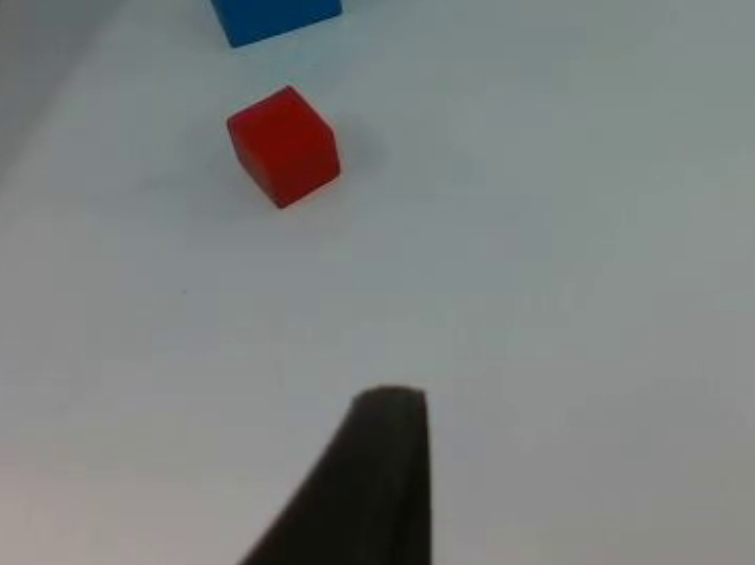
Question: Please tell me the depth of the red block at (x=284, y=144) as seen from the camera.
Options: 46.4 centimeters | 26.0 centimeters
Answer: 46.4 centimeters

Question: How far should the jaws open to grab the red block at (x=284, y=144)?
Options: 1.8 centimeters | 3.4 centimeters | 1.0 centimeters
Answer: 3.4 centimeters

